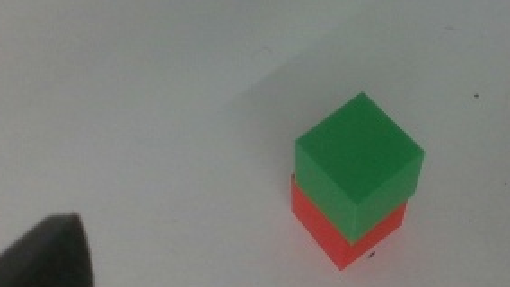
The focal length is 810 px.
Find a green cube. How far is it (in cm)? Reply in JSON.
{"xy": [360, 156], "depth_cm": 41.9}
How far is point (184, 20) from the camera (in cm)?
63.7
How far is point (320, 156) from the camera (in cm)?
41.8
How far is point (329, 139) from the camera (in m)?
0.424
